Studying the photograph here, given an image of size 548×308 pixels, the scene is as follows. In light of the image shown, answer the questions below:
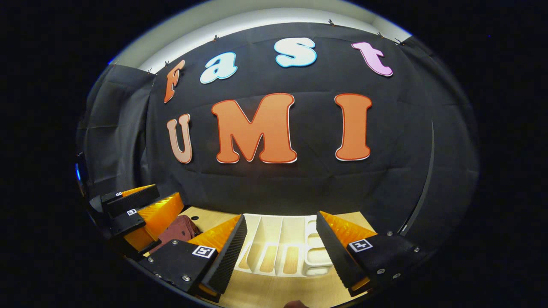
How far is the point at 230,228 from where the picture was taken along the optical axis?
0.117 meters

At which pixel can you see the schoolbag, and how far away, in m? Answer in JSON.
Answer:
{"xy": [177, 231], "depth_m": 0.411}

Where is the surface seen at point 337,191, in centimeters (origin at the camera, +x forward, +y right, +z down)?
(58.4, 29.2, 17.7)

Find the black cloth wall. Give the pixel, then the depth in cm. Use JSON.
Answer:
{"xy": [299, 183], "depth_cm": 59.5}

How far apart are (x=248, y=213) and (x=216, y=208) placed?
0.713ft

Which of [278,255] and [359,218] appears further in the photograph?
[359,218]

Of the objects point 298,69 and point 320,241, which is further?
point 298,69

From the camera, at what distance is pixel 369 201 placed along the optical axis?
58.1cm

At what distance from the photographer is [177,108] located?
58.3 cm

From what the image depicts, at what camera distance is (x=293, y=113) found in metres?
0.492

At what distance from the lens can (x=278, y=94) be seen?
48.2 cm

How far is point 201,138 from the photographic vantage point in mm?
593

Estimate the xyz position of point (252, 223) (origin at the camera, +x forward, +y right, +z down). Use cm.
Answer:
(48.1, -8.9, 29.3)

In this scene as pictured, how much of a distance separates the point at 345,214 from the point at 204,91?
1049mm

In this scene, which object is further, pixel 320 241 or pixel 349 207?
pixel 349 207

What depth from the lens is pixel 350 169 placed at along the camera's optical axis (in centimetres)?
53.2

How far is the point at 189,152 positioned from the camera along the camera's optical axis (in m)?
0.634

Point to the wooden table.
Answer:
(265,291)

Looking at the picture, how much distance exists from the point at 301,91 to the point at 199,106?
0.470 m

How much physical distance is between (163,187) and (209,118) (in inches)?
28.93
